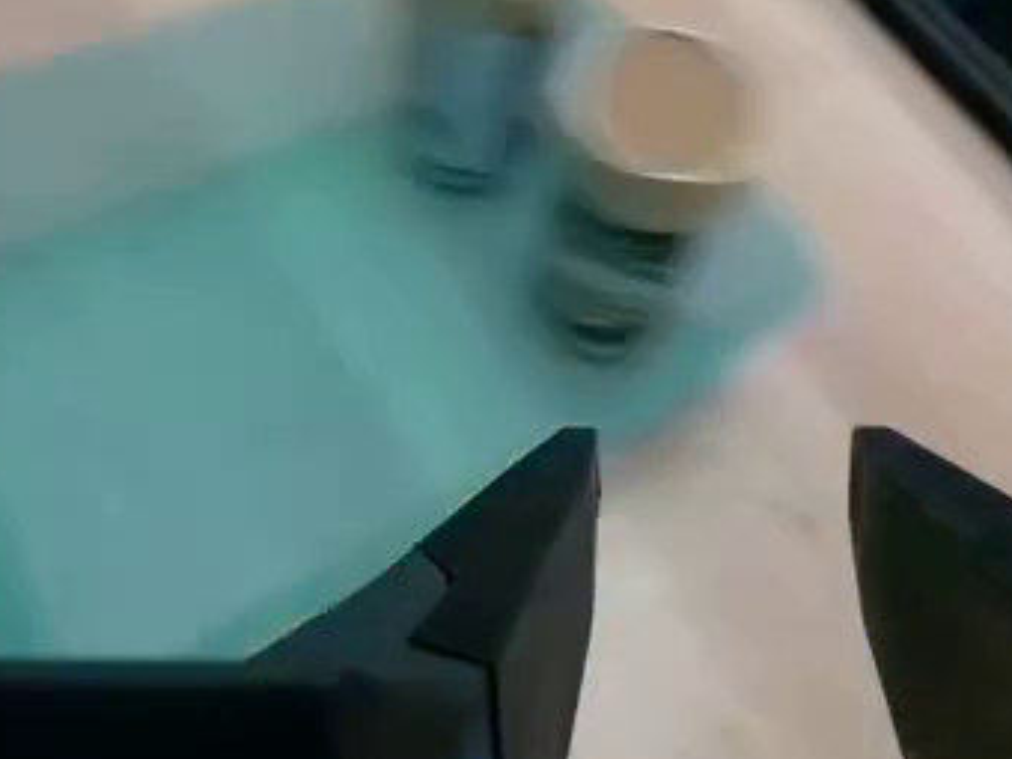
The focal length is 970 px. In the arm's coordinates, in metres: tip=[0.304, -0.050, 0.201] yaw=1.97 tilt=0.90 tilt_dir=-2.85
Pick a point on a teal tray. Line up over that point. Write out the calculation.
Teal tray: at (191, 355)
Going straight down, the gripper lands at: (570, 712)
Offset right in the image ≈ -0.131 m
Offset up in the image ≈ 0.106 m
Image right, in the arm's axes = (cos(yaw), sin(yaw)) = (cos(1.97), sin(1.97)) = (-0.389, 0.921)
Image up, in the arm's axes = (-sin(yaw), cos(yaw)) = (-0.921, -0.389)
Move = offset right × image right + offset up × image up = -0.131 × (-0.389, 0.921) + 0.106 × (-0.921, -0.389) = (-0.047, -0.162) m
New position = tip + move = (0.304, -0.050) + (-0.047, -0.162) = (0.257, -0.212) m
Length of the move = √((-0.047)² + (-0.162)²) = 0.169 m
Lined up before the move (within 0.02 m)? 0.169 ≥ 0.02, so no
